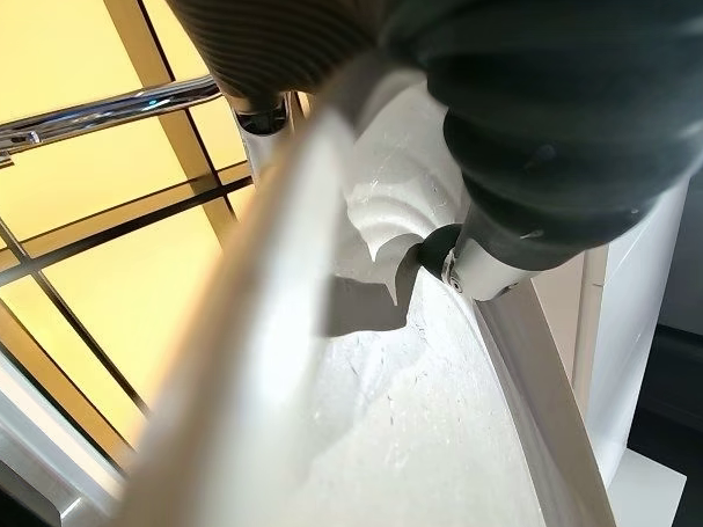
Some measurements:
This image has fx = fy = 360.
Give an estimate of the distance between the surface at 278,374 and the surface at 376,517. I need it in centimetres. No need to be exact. 8cm
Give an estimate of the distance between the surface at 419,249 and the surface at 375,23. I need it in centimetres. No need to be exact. 9cm
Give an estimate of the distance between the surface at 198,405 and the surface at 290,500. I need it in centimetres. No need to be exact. 6cm
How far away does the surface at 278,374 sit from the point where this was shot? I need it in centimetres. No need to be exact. 10cm
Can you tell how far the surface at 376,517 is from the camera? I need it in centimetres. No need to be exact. 14cm
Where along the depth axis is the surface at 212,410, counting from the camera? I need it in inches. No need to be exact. 3in
